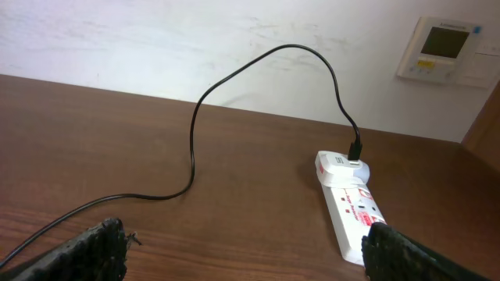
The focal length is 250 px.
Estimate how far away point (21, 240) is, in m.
0.25
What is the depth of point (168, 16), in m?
0.53
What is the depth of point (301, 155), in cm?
47.9
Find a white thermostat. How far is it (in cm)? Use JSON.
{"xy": [445, 40], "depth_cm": 51.7}
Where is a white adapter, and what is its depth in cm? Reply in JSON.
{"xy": [342, 174], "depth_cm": 35.7}
